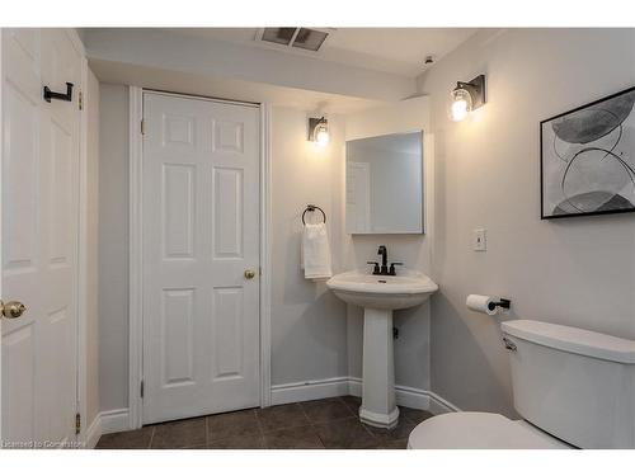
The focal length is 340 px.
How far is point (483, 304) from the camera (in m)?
1.641
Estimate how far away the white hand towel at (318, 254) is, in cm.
226.4
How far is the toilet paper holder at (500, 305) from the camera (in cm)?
163.2
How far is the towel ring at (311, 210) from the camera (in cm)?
235.3
